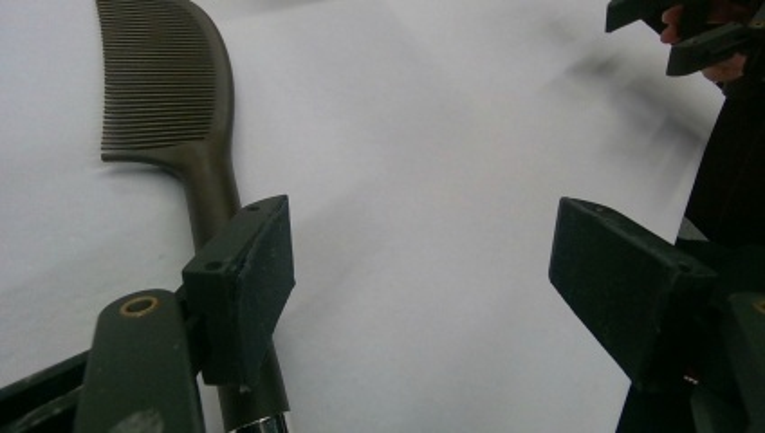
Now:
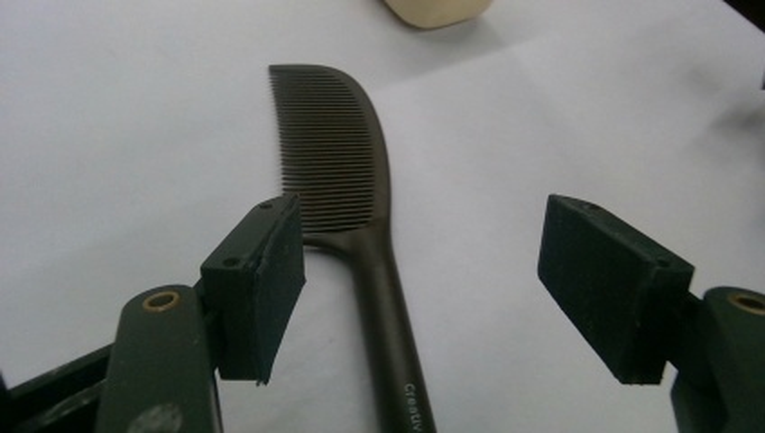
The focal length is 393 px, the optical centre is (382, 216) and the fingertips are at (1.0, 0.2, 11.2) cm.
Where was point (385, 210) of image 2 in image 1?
[225, 125]
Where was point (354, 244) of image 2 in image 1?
[187, 159]
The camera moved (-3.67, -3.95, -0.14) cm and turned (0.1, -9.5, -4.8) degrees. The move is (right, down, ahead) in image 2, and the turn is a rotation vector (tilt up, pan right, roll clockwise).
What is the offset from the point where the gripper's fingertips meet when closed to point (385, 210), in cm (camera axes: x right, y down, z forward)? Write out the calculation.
Same point in image 1: (225, 125)
Lens distortion: small
Corrected for the turn = (225, 125) rotated by (-0.1, 9.5, 4.8) degrees = (304, 121)
Disparity in y = 121 - 210 = -89 px
Pixels from centre = 121 - 216 = -95 px
Depth = (focal length * move down - pixels from centre * move ahead) / disparity = (393 * (-3.95) - (-95) * (-0.14)) / (-89) = (-1552.35 - 13.3) / (-89) = -1565.65 / (-89) = 17.6 cm
Right of the camera = (x - centre x) * depth / focal length = (385 - 382) * 17.6 / 393 = 0.1 cm
Down from the camera = (y - centre y) * depth / focal length = (210 - 216) * 17.6 / 393 = -0.3 cm
From the fingertips = (right, down, depth) - fingertips = (0.1, -0.3, 17.6) - (1.0, 0.2, 11.2) = (-0.9, -0.5, 6.4) cm
Would closing now pinch that exact spot? no
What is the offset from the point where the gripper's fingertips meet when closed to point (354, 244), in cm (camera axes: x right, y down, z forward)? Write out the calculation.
Same point in image 1: (187, 159)
Lens distortion: small
Corrected for the turn = (187, 159) rotated by (-0.1, 9.5, 4.8) degrees = (268, 151)
Disparity in y = 151 - 244 = -93 px
Pixels from centre = 151 - 216 = -65 px
Depth = (focal length * move down - pixels from centre * move ahead) / disparity = (393 * (-3.95) - (-65) * (-0.14)) / (-93) = (-1552.35 - 9.1) / (-93) = -1561.45 / (-93) = 16.8 cm
Right of the camera = (x - centre x) * depth / focal length = (354 - 382) * 16.8 / 393 = -1.2 cm
Down from the camera = (y - centre y) * depth / focal length = (244 - 216) * 16.8 / 393 = 1.2 cm
From the fingertips = (right, down, depth) - fingertips = (-1.2, 1.2, 16.8) - (1.0, 0.2, 11.2) = (-2.2, 1.0, 5.6) cm
Would closing now pinch that exact spot? no
